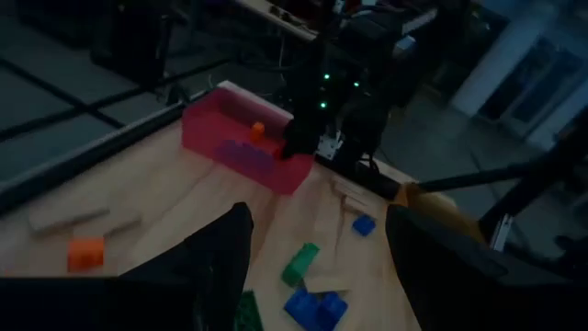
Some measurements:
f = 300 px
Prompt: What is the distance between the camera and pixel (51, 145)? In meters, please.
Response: ~1.510 meters.

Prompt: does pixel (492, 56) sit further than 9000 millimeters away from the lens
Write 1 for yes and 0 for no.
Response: 0

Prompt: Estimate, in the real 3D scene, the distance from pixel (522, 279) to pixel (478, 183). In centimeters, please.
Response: ~69.5 centimeters.

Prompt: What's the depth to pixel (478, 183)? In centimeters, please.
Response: ~65.3 centimeters.

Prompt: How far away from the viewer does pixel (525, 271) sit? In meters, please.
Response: ~0.061 meters.

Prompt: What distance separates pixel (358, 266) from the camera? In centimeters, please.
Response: ~50.1 centimeters.

